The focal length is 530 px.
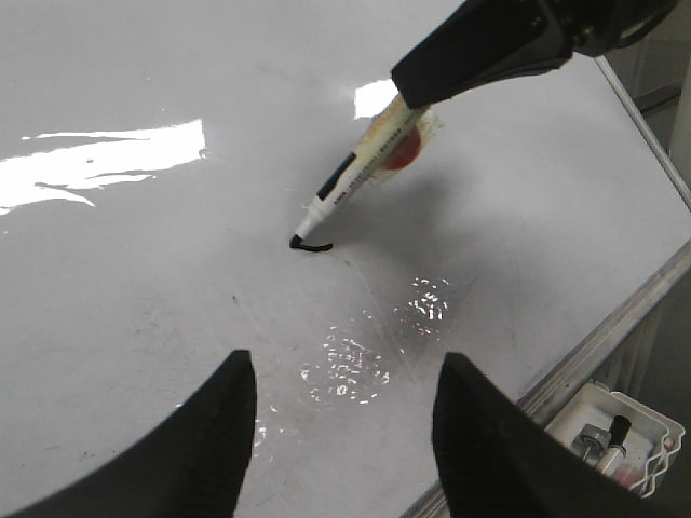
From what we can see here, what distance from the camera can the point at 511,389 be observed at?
1.021 ft

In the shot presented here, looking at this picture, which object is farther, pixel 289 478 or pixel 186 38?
pixel 186 38

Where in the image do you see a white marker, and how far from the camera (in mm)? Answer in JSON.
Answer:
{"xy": [357, 177], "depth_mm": 270}

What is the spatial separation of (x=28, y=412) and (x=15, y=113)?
0.12 metres

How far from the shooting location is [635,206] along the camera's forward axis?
478 millimetres

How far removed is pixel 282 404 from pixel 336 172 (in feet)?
0.38

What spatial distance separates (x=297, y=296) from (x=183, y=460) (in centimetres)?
18.2

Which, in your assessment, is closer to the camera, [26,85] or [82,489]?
[82,489]

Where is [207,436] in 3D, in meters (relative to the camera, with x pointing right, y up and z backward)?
(-0.021, -0.030, -0.080)

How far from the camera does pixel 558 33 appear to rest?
8.60 inches

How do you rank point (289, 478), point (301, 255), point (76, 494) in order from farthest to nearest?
point (301, 255) → point (289, 478) → point (76, 494)

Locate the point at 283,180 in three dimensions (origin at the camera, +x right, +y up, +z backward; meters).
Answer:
(-0.032, 0.029, -0.275)

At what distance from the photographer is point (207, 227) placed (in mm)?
242

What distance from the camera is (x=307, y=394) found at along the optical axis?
23.7 cm

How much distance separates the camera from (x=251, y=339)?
0.765 ft

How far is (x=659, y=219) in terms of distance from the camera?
0.49 m

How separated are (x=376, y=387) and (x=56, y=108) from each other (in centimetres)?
18.8

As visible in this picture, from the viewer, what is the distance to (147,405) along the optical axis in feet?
0.67

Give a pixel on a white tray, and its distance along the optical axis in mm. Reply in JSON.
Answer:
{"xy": [617, 432], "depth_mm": 500}
